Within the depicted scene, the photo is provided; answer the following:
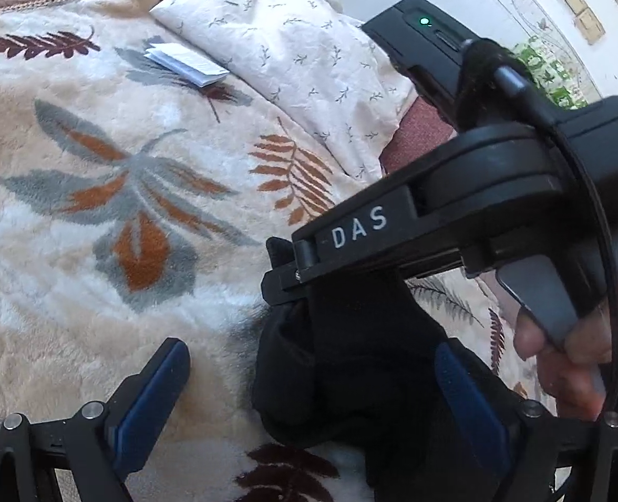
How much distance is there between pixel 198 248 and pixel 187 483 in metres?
0.13

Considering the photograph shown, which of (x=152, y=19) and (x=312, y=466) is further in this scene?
(x=152, y=19)

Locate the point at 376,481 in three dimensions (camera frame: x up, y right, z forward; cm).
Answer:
(-13.0, 3.8, 14.6)

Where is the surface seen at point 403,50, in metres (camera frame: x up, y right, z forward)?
(0.076, 0.035, 0.101)

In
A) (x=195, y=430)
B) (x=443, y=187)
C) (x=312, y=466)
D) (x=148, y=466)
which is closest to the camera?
(x=443, y=187)

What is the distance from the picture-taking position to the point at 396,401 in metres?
0.13

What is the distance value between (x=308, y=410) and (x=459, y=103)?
12.7cm

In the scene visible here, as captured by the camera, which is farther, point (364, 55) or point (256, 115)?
point (364, 55)

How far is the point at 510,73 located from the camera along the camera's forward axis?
74 millimetres

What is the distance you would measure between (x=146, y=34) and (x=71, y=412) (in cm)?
38.5

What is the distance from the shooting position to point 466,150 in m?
0.06

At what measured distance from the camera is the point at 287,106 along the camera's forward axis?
0.37m

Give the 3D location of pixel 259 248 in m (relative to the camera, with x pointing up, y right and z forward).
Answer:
(0.001, -0.033, 0.216)

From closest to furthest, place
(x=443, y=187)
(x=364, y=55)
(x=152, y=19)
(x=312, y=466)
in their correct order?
(x=443, y=187), (x=312, y=466), (x=152, y=19), (x=364, y=55)

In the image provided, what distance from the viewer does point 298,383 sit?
0.398 feet

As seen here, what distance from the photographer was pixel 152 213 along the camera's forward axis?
17.1cm

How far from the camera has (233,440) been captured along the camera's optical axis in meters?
0.12

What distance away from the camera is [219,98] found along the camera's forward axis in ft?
1.02

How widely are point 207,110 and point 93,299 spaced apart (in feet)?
0.74

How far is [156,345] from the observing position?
117mm

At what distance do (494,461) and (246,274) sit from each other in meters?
0.16

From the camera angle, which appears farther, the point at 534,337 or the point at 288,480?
the point at 288,480

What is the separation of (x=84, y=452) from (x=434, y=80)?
0.490 feet
